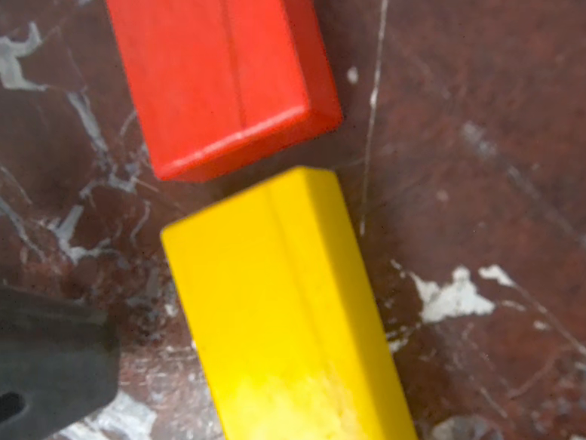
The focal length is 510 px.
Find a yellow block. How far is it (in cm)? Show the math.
Location: (264, 255)
Edge pixels: (218, 410), (390, 357)
Apparent span = √((390 - 218)² + (410 - 357)²) = 180 px
Physical span ≈ 3.0 cm
Depth = focal length × physical span / apparent span = 510 × 3.0 / 180 = 8.5 cm
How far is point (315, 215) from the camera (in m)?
0.075
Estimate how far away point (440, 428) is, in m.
0.087
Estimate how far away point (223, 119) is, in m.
0.077
